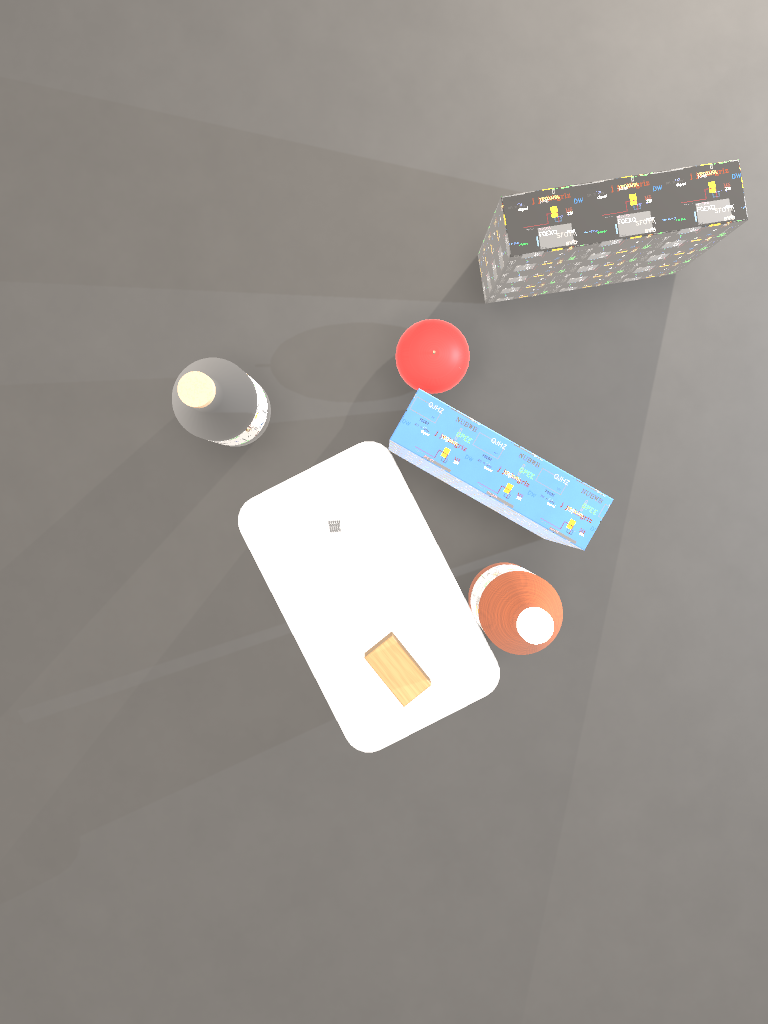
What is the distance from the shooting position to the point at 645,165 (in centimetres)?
141.4

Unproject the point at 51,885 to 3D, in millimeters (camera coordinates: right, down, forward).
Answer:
(-355, 399, 1425)

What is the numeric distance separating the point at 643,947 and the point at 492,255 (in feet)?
2.451

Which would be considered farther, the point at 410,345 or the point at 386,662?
the point at 410,345

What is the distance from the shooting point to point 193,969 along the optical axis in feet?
4.681

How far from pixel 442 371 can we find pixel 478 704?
35.7cm

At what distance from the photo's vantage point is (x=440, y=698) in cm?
125.6

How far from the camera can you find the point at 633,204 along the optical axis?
113.5 centimetres

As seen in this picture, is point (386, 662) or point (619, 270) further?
point (619, 270)

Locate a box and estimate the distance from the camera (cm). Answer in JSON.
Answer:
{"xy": [498, 472], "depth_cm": 113.1}

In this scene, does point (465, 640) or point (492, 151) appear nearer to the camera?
point (465, 640)

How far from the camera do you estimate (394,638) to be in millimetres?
1218

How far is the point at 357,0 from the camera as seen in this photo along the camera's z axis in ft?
4.631

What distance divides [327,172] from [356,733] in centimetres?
59.1

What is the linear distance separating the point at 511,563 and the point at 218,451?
0.333 meters

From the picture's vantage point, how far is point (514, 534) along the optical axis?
1420 millimetres

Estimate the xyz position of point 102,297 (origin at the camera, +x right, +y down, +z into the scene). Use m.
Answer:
(-0.299, -0.228, 1.416)

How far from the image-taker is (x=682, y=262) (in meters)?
1.336
